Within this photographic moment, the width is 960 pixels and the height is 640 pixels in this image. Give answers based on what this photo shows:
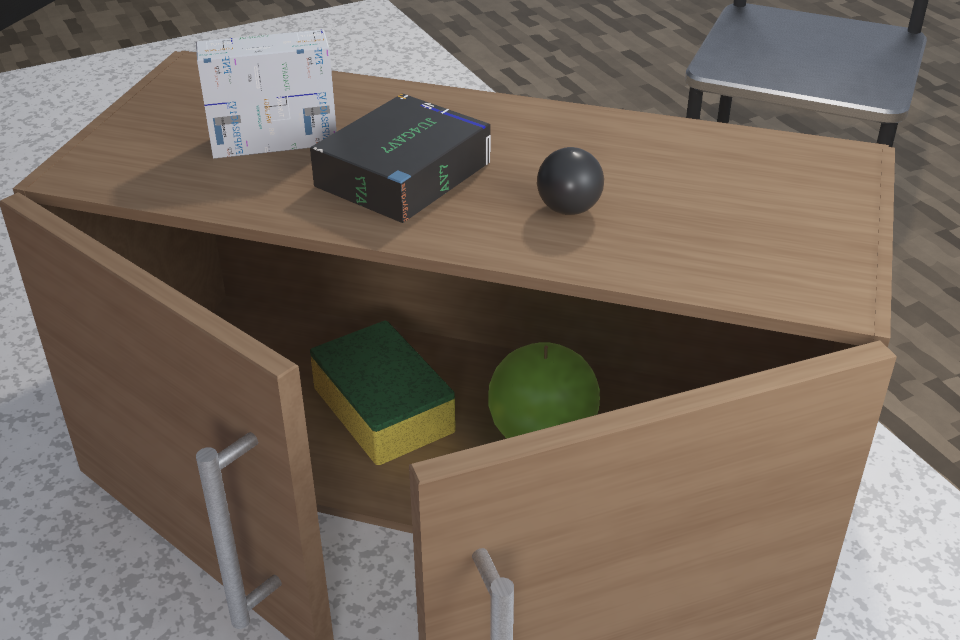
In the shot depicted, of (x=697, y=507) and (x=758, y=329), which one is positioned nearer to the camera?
(x=697, y=507)

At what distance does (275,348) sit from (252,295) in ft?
0.235

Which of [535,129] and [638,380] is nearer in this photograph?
[535,129]

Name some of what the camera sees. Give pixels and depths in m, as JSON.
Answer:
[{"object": "ball", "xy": [570, 181], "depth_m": 0.660}, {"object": "sponge", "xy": [383, 391], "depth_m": 0.844}]

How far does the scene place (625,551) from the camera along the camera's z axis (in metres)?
0.598

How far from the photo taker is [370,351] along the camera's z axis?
0.881m

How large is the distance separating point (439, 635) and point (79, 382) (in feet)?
1.057

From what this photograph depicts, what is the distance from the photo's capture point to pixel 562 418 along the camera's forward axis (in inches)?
31.72

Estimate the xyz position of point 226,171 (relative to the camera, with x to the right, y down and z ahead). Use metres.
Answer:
(-0.161, -0.094, 0.728)

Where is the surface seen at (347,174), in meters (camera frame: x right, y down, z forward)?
(-0.079, -0.087, 0.687)

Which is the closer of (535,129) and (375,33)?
(535,129)

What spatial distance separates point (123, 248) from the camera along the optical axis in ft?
2.729

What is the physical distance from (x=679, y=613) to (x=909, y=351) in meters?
1.863

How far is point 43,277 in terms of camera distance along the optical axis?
712 mm

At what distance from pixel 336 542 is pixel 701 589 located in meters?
0.268

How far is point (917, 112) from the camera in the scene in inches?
124.57

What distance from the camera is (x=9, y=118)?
128.1 cm

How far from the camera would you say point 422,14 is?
12.131ft
